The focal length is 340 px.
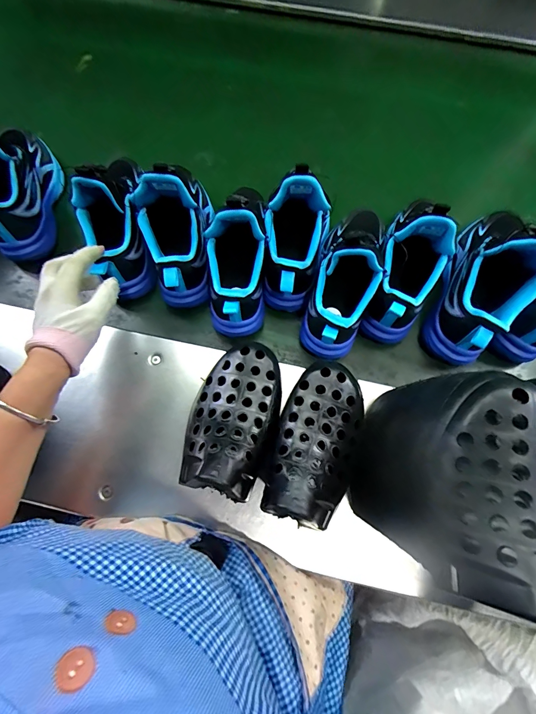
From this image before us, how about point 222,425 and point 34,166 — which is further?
point 34,166

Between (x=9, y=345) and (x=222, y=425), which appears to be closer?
(x=222, y=425)

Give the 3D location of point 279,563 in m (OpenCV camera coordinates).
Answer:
(0.013, 0.229, 0.378)

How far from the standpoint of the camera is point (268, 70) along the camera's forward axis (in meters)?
0.75

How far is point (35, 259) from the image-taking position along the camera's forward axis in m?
0.50

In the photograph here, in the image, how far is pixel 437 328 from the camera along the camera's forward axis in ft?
1.51

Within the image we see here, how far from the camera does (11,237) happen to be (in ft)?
1.50

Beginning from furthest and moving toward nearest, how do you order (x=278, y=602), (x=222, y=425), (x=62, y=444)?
(x=62, y=444)
(x=278, y=602)
(x=222, y=425)

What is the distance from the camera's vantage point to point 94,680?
0.16 metres

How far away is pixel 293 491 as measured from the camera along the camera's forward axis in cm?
26.4

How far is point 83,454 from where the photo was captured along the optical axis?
16.87 inches

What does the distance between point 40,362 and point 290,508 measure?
269mm

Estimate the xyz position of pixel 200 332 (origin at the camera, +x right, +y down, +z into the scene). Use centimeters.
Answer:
(-10.1, -3.7, 50.5)

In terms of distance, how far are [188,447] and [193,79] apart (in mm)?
685

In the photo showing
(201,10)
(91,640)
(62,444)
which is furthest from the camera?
(201,10)

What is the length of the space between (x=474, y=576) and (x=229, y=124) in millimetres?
917

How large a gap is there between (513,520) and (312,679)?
26.5 centimetres

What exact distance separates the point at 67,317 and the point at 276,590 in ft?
1.16

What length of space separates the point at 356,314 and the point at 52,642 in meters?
0.39

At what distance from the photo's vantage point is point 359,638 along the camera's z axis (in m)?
0.55

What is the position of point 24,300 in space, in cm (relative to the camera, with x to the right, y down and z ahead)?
(-35.4, -8.2, 49.4)

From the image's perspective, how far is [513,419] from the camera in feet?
0.79

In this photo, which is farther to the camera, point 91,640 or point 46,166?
point 46,166
